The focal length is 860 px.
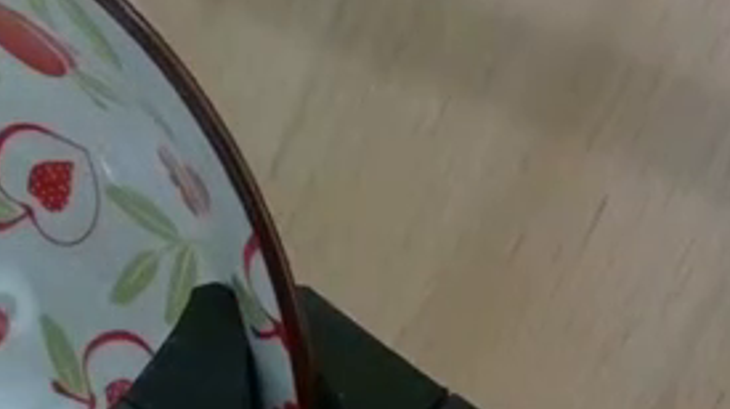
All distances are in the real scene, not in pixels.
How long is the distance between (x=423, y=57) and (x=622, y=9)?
28 mm

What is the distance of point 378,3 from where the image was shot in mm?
135

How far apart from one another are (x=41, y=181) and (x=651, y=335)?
0.297ft

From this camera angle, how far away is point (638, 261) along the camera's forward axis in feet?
0.43

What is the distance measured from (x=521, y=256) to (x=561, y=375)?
1.8 cm

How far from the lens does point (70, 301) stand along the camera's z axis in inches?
4.96

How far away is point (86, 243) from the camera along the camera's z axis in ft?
0.40

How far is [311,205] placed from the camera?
13.8cm

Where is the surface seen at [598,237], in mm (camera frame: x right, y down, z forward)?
(32, 5, 133)

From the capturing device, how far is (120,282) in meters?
0.12

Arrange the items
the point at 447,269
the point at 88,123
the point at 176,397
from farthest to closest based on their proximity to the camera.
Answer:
the point at 447,269 > the point at 88,123 > the point at 176,397

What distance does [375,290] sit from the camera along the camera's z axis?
13.8 cm

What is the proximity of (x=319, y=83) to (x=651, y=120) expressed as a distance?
48 millimetres

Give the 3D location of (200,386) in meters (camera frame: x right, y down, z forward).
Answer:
(-0.015, 0.016, 0.077)

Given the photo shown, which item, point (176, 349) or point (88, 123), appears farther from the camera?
point (88, 123)

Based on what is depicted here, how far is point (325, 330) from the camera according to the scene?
0.10 m

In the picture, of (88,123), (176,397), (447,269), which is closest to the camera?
(176,397)

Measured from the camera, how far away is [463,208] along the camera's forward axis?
13.5 centimetres

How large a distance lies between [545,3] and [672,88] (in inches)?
0.83

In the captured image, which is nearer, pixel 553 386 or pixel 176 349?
pixel 176 349

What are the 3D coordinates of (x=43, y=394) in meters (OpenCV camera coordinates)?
(-0.050, 0.030, 0.129)

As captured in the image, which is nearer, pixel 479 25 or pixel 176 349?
pixel 176 349

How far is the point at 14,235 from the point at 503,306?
0.244ft
